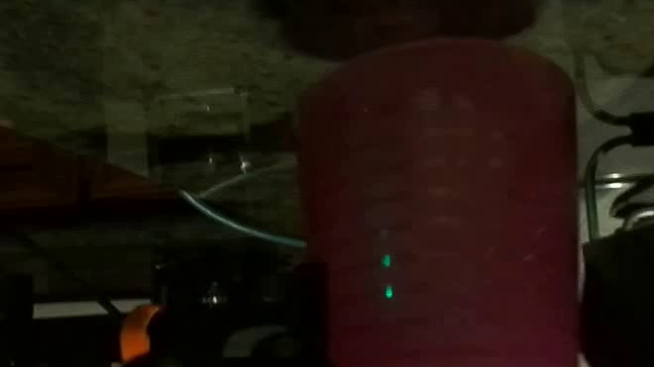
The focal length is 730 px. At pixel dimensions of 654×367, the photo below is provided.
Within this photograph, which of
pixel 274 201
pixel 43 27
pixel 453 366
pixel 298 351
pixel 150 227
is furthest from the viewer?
pixel 150 227

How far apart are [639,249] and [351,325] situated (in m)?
0.157

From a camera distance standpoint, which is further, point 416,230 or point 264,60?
point 264,60

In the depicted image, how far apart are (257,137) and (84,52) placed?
0.449 ft

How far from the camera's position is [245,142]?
366 mm

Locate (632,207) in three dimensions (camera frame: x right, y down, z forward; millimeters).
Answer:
(148, 12, 353)

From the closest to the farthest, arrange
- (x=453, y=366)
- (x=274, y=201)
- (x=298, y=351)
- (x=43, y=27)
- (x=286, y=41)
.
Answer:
(x=298, y=351)
(x=453, y=366)
(x=43, y=27)
(x=286, y=41)
(x=274, y=201)

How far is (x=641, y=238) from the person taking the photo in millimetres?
265

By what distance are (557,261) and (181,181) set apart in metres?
0.343

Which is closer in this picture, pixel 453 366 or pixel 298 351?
pixel 298 351

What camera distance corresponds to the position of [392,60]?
163 millimetres

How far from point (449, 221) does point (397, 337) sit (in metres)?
0.026

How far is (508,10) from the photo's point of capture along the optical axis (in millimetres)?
214

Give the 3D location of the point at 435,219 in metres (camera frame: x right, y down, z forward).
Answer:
(0.023, 0.008, 0.151)

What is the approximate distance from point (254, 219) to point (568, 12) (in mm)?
470

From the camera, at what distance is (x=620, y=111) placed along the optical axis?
339 mm

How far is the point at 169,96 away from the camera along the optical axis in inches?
11.06

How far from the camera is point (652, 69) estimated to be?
27.8 centimetres

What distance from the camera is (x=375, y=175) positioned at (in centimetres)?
15.8

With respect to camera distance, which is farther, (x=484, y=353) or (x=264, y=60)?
(x=264, y=60)

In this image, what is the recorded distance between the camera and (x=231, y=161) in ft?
1.342

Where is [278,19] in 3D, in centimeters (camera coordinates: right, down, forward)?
(-1.4, -4.7, 21.2)

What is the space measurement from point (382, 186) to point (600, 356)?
0.059 meters
